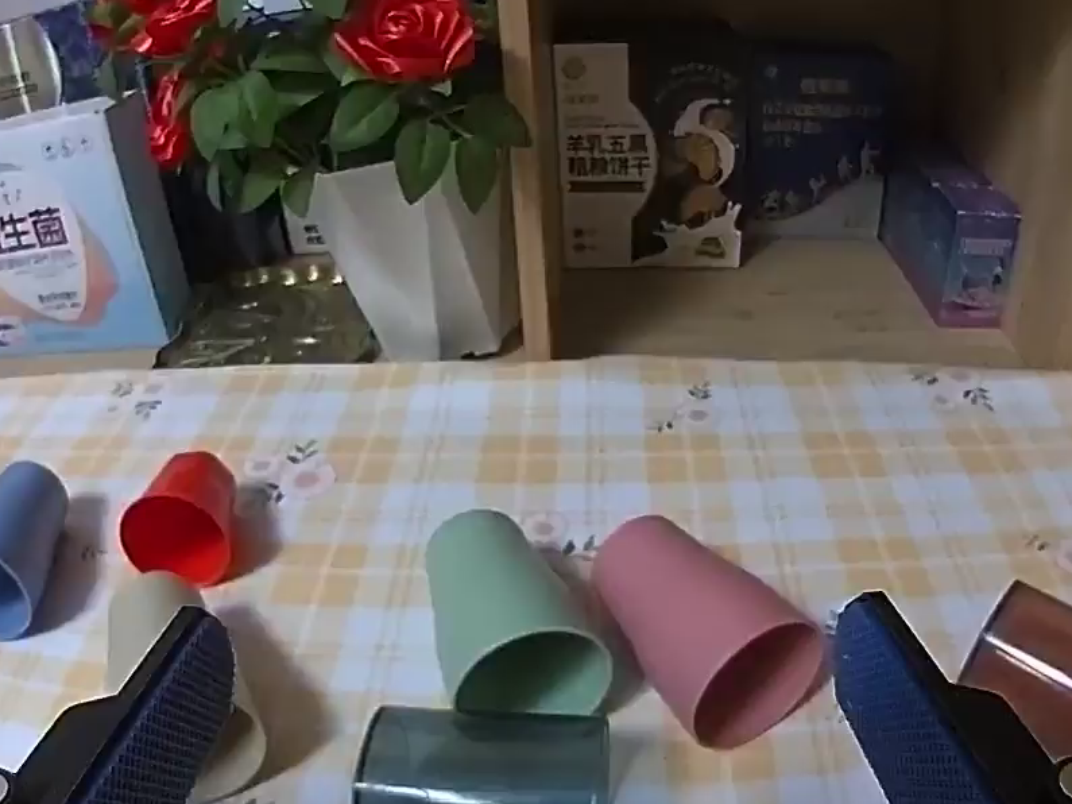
If the arm slides the pink cup @ <670, 602> to the right in the image, does that move it toward or away from the red cup @ <175, 529>?
[1] away from
[2] toward
Answer: 1
Seen from the camera, which direction should I sweep my arm to get from the pink cup @ <670, 602> over to the red cup @ <175, 529>: right or left?
[1] left
[2] right
Answer: 1
